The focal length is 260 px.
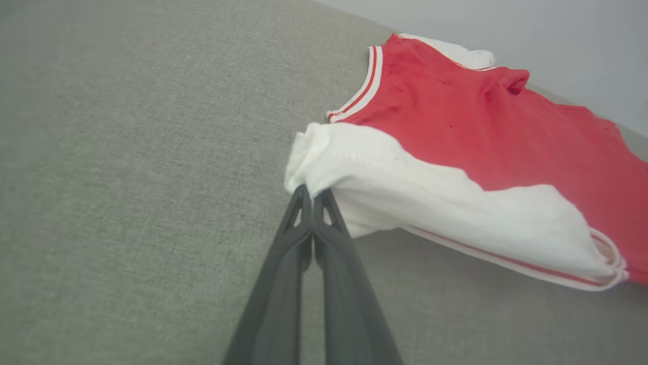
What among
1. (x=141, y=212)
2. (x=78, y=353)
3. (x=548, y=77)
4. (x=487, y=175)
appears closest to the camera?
(x=78, y=353)

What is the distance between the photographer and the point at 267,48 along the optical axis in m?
0.262

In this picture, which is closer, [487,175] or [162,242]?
[162,242]

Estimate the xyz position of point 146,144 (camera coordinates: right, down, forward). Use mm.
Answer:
(-120, -26, 172)

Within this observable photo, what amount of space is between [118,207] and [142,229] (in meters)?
0.020

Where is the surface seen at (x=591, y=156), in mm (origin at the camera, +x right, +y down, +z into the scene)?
(328, -32, 302)

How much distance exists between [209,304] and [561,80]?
2.766 ft

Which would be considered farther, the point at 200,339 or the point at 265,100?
the point at 265,100

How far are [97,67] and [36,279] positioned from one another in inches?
6.48

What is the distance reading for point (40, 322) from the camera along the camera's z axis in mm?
117

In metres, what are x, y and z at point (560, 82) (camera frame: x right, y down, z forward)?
(0.576, -0.243, 0.599)

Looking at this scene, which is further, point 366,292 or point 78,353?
point 78,353

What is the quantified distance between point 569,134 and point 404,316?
33.2 cm

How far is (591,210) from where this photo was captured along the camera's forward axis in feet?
0.826

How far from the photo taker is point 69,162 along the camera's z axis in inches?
6.10

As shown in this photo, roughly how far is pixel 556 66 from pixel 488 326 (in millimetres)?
697

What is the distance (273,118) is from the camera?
0.209 meters

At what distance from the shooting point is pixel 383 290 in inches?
6.56

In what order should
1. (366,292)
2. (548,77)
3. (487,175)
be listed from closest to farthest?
(366,292) → (487,175) → (548,77)

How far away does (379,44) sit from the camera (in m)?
0.328

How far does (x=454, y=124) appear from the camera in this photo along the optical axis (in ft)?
0.875

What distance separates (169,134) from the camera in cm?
18.0

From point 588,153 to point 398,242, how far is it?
0.307 m
